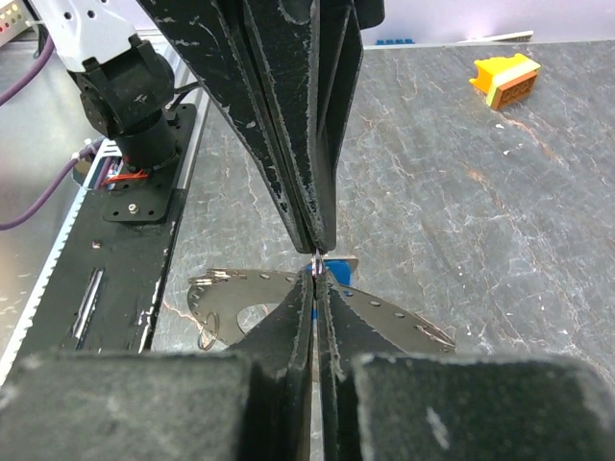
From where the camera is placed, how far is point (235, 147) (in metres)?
0.524

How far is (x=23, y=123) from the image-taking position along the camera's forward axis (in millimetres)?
581

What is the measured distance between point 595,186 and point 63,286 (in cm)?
57.2

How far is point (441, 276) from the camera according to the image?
398 mm

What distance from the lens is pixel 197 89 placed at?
58.8 centimetres

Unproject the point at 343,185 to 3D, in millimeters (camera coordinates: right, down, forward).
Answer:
(42, -51, 475)

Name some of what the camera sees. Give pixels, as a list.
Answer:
- blue key (343,270)
- keyring (318,263)

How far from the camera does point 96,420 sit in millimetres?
31

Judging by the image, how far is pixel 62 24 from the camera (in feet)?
1.167

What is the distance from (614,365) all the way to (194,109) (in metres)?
0.543

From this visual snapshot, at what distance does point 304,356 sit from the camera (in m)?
0.078

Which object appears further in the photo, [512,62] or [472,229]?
[512,62]

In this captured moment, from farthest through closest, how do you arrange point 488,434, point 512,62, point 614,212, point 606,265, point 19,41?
point 19,41
point 512,62
point 614,212
point 606,265
point 488,434

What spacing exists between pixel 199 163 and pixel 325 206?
1.349 feet

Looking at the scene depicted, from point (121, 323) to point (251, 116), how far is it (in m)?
0.342

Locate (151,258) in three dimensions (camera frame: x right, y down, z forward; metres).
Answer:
(-0.160, 0.029, 0.432)

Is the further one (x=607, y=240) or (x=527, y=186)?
(x=527, y=186)

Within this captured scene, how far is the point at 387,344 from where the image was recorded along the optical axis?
0.084m
